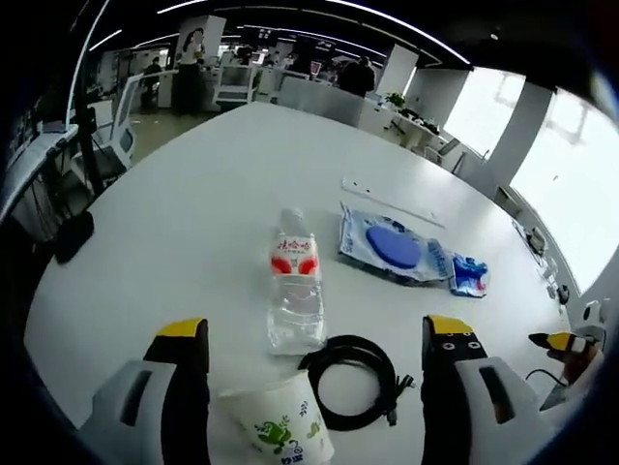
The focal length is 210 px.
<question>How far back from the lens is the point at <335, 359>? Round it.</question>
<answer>18 centimetres</answer>
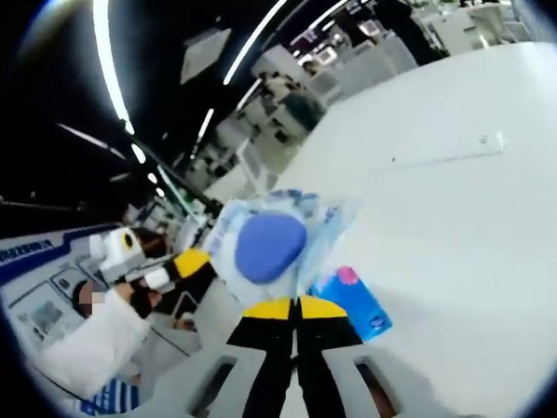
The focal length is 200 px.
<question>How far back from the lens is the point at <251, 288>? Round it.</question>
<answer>17 centimetres</answer>
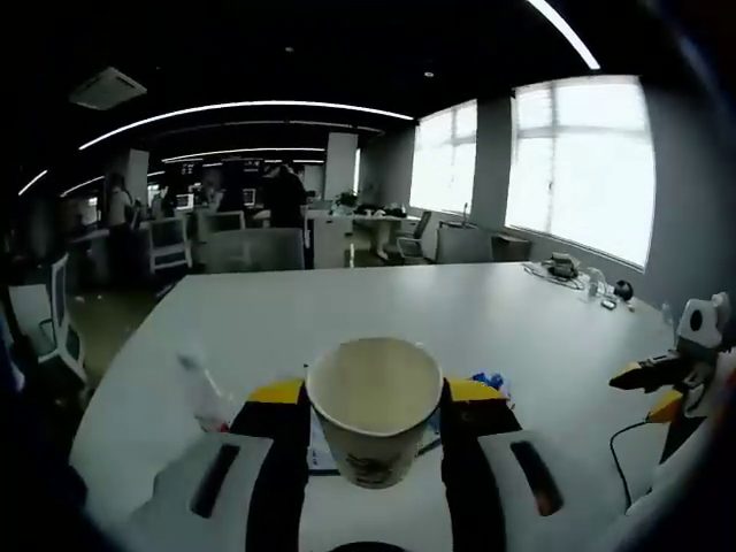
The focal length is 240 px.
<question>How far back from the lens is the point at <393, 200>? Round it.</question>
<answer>511 centimetres</answer>
